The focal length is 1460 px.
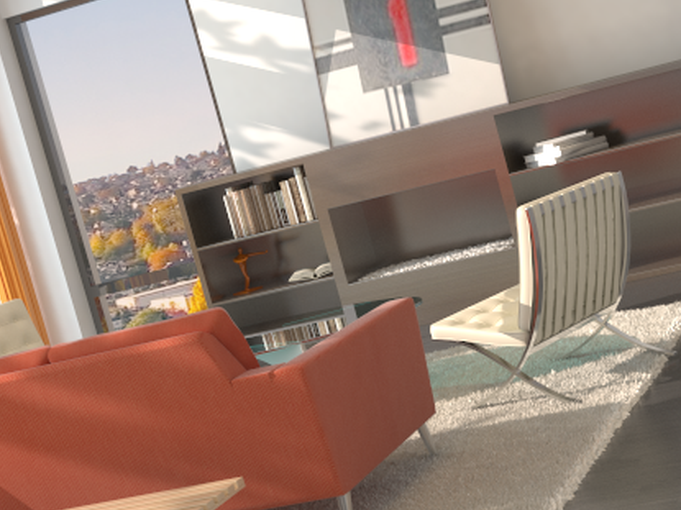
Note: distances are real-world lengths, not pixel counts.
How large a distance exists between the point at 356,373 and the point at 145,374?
676mm

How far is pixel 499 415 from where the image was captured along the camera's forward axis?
572 centimetres

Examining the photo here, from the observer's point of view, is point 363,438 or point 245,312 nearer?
point 363,438

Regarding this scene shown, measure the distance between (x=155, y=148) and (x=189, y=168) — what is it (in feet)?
0.93

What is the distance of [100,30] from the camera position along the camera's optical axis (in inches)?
400

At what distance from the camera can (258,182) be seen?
966cm

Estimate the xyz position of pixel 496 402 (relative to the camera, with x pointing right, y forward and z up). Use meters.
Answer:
(0.64, 5.97, -0.61)

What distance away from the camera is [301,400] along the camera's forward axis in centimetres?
454

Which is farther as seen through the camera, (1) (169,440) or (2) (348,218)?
(2) (348,218)

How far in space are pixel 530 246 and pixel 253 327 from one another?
2026 mm

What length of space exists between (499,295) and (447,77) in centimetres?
285

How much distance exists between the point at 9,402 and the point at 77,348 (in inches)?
11.3

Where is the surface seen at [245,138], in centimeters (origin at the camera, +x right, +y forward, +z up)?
(-62, 981, 78)

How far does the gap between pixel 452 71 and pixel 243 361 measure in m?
4.47

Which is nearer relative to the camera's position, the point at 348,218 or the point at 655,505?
the point at 655,505

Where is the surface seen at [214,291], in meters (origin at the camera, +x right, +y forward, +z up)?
(-0.79, 9.40, -0.22)

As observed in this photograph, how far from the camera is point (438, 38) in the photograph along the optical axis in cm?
887

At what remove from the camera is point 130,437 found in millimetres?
4791

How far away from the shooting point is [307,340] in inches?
246

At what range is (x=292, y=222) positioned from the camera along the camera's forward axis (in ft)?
29.8

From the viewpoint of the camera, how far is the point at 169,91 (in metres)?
10.0

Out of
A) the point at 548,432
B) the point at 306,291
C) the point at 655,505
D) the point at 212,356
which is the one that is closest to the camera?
the point at 655,505

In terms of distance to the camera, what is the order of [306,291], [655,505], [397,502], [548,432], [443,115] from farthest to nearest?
[306,291]
[443,115]
[548,432]
[397,502]
[655,505]
